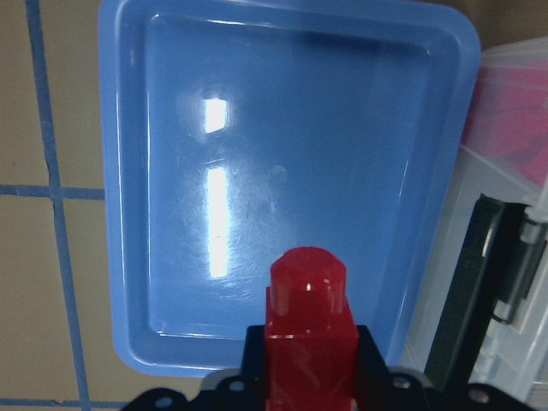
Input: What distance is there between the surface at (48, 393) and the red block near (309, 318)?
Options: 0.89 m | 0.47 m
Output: 0.47 m
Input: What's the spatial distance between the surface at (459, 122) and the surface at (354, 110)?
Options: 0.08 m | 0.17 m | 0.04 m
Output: 0.08 m
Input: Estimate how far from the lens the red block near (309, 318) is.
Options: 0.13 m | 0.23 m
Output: 0.13 m
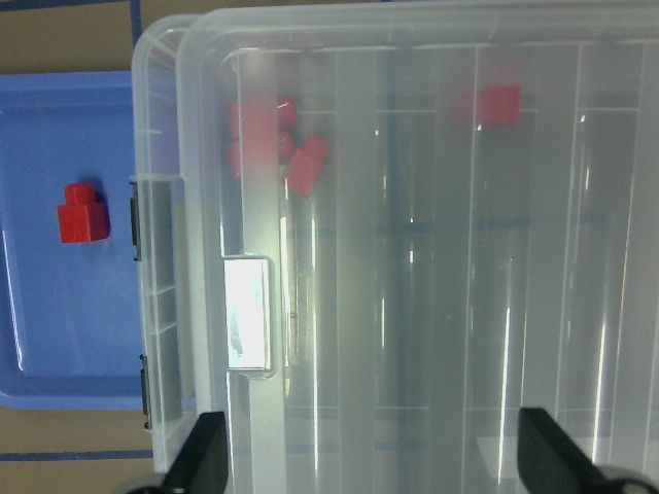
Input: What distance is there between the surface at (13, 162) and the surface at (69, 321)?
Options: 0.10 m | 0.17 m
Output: 0.17 m
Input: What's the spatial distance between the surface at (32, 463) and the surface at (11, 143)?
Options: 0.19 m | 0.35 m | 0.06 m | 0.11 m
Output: 0.35 m
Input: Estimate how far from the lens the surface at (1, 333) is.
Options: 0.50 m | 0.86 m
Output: 0.50 m
